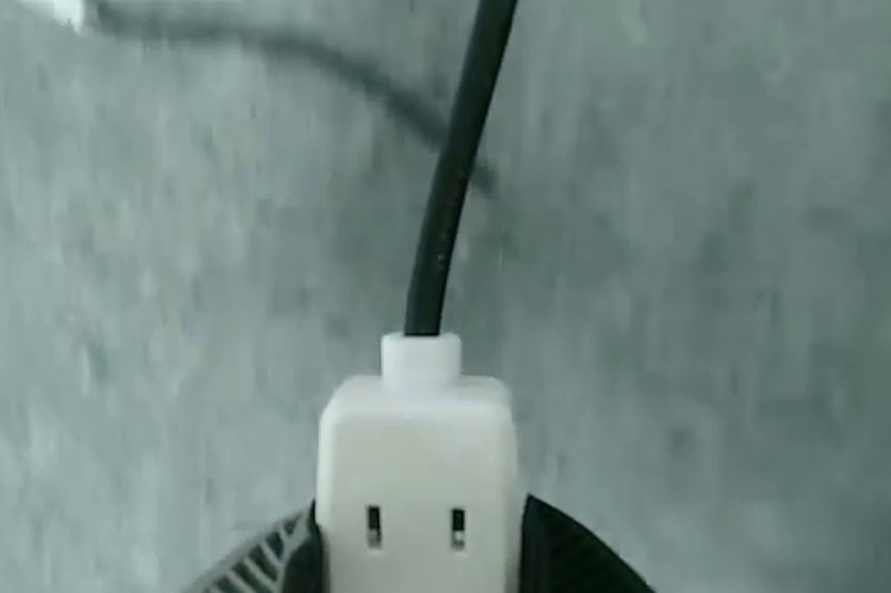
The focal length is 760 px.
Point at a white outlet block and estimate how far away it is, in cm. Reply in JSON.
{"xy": [418, 480], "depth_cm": 11.4}
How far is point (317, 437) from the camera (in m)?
0.215
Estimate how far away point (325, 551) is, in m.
0.118
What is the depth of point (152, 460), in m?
0.239
